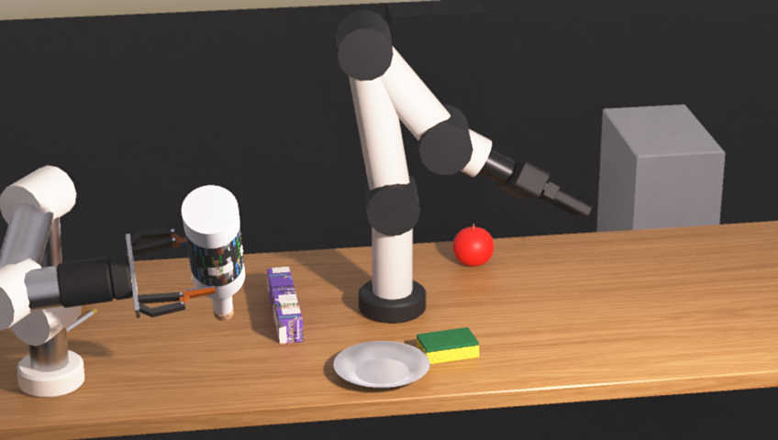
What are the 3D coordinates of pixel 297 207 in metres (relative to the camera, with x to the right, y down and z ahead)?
(-0.287, -0.039, 5.587)

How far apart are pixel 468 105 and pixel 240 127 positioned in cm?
144.4

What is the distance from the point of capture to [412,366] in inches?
109.86

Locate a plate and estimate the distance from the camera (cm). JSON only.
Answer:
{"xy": [382, 364], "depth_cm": 280.4}

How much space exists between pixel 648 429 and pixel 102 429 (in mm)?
2008

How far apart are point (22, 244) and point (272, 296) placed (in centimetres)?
54.0

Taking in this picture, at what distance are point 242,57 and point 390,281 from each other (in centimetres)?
409.0

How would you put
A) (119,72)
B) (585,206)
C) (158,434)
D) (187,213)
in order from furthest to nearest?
(119,72) → (158,434) → (585,206) → (187,213)

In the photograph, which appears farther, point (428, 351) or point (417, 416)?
point (417, 416)

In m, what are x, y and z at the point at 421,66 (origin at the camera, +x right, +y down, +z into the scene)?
(0.090, -0.425, 4.914)

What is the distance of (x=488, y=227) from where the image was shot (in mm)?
5444

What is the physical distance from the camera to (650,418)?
440.0 cm

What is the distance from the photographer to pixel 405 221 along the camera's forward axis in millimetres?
2871

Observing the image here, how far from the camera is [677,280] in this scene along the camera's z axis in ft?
10.112

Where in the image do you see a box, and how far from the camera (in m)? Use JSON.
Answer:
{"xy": [284, 305], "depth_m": 2.907}

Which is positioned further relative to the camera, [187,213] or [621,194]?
[621,194]

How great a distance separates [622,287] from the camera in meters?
3.060

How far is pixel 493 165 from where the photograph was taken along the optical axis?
9.433 ft

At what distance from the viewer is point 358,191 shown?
5.706 metres
